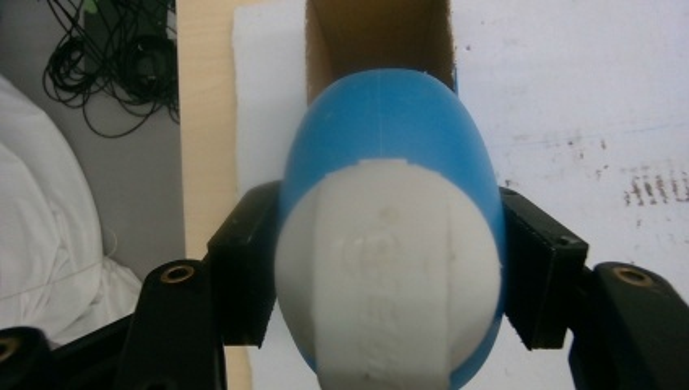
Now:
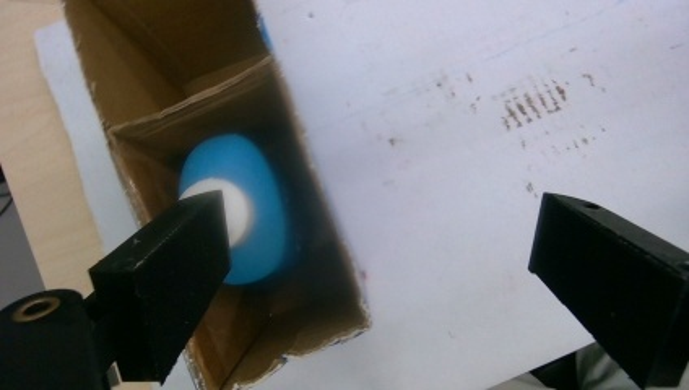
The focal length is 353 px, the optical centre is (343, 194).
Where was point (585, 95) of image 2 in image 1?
out of view
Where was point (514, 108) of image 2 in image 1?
[641, 185]
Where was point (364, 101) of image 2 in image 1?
[494, 139]
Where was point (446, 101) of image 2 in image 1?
[572, 160]
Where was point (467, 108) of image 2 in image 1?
[591, 172]
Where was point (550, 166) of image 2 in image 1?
[660, 252]
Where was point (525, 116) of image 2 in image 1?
[650, 197]
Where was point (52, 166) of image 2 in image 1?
[217, 118]
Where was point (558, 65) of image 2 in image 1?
out of view
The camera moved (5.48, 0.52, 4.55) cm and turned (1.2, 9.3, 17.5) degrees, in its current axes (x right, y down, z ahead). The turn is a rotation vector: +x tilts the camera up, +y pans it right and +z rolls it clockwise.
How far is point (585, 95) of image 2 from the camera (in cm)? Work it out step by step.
In image 1: out of view, so can't triangulate
Depth ~ 35.5 cm
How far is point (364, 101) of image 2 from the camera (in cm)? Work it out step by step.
In image 1: (494, 139)
Lens distortion: small
Without the rotation = (494, 139) rotated by (-1.2, -9.3, -17.5) degrees = (410, 117)
Parallax in x = 410 - 364 = 46 px
Pixels from centre = 410 - 343 = 67 px
Depth = (focal length * move right - pixels from centre * move ahead) / parallax = (353 * 5.48 - 67 * 4.55) / 46 = (1934.44 - 304.85) / 46 = 1629.59 / 46 = 35.4 cm
